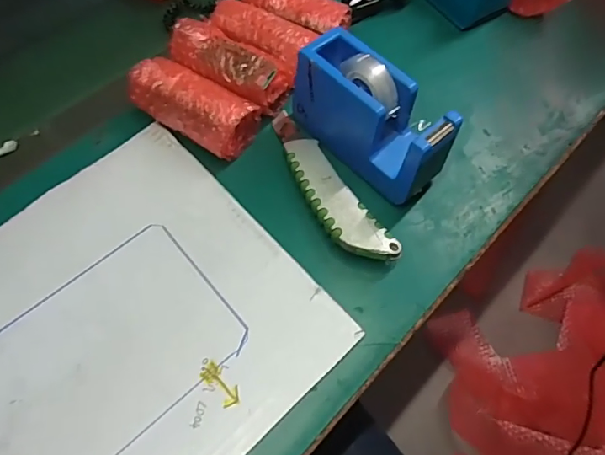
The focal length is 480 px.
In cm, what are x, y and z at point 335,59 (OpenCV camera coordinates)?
(2.6, -13.5, 37.5)

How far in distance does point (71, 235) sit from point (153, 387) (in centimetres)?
13.5

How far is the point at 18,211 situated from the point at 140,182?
0.324ft

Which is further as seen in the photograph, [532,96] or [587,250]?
[587,250]

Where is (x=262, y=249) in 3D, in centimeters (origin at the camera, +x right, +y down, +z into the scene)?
(-3.0, 1.6, 36.1)

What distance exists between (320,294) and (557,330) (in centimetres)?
94.9

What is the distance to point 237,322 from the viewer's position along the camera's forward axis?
338 millimetres

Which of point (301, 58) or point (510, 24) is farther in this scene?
point (510, 24)

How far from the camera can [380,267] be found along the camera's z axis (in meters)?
0.368

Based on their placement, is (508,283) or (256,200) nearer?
(256,200)

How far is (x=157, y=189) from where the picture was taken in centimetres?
37.4

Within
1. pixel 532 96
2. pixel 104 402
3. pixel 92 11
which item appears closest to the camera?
pixel 104 402

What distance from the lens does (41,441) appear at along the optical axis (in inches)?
11.87

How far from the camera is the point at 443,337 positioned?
1.039 meters

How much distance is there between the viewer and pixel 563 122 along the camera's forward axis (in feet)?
1.416

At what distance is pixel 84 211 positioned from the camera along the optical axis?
36.8cm

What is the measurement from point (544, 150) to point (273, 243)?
0.251 m

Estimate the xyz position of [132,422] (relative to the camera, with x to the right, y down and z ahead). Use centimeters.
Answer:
(-10.8, 12.2, 30.7)

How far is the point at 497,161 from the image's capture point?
411 mm

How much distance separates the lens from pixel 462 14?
46.8 centimetres

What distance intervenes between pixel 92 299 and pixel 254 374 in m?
0.130

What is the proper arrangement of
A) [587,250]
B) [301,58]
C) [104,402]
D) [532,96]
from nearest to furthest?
1. [104,402]
2. [301,58]
3. [532,96]
4. [587,250]

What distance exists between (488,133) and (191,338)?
0.998 feet
